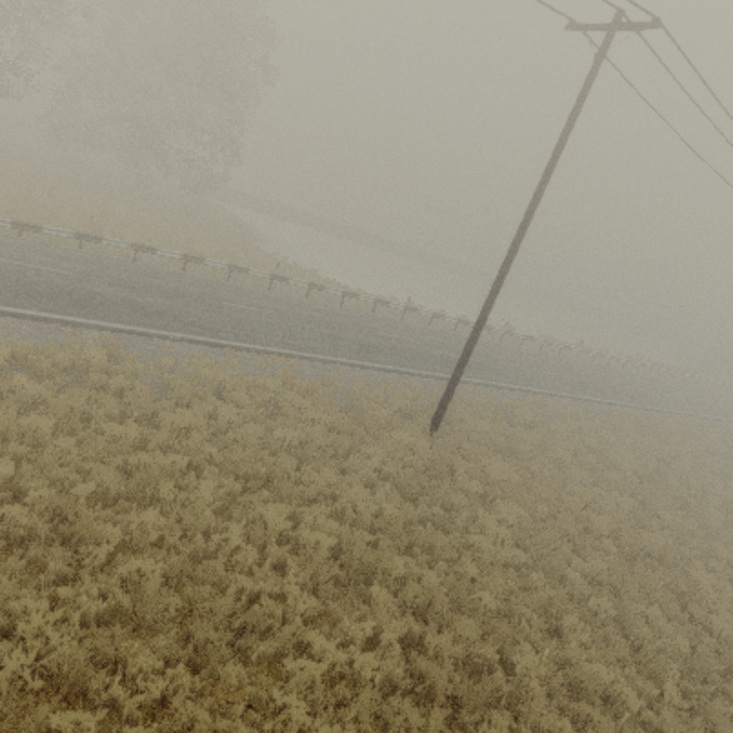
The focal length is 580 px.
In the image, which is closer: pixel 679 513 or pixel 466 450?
pixel 466 450

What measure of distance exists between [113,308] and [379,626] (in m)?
12.3

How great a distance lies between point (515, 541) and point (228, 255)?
74.7 feet

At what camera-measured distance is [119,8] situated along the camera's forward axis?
34864mm

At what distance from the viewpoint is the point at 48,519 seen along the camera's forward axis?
29.1 feet

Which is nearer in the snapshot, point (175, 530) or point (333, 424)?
point (175, 530)

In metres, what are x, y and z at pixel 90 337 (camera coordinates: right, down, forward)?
(-7.25, -0.82, 15.25)

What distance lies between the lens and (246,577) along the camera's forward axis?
9.13 meters

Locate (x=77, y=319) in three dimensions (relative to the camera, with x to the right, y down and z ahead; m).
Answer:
(-7.78, -1.32, 15.60)

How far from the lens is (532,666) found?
9.55 m

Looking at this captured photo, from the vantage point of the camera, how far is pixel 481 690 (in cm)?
847

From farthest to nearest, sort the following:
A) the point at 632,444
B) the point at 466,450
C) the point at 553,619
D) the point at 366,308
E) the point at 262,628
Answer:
the point at 366,308 > the point at 632,444 > the point at 466,450 > the point at 553,619 > the point at 262,628

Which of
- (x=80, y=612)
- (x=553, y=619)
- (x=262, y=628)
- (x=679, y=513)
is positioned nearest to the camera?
(x=80, y=612)

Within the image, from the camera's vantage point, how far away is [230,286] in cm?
2428

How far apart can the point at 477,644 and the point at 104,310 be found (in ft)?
43.6

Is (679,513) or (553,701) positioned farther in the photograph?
(679,513)

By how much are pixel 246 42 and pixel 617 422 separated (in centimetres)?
3193

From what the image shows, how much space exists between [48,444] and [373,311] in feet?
68.6

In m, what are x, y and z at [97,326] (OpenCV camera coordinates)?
(-7.32, -1.14, 15.78)

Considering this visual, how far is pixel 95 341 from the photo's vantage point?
49.7ft
